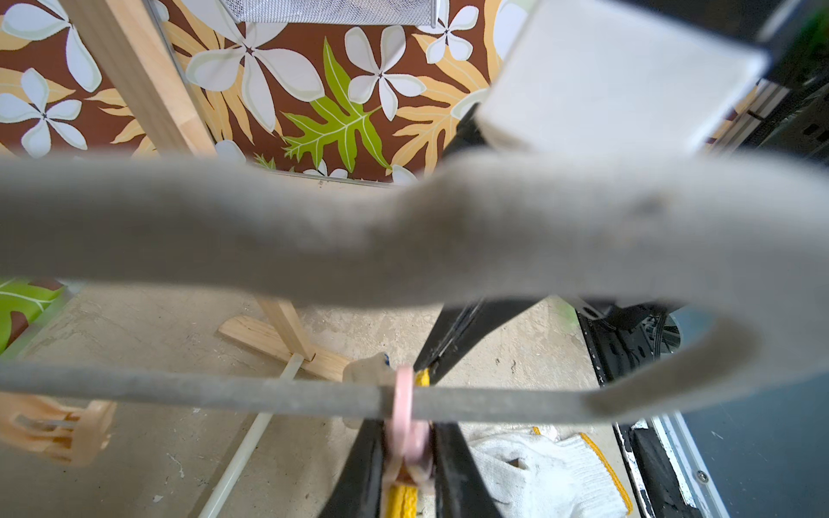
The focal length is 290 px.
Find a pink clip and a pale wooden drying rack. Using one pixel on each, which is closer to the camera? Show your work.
Pink clip: at (407, 434), depth ~ 6.3 cm
Pale wooden drying rack: at (116, 26), depth ~ 10.0 cm
Compare the depths: 6.3 < 10.0
Answer: pink clip
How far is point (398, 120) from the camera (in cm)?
56.7
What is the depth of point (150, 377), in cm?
6.9
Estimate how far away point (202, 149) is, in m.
0.140
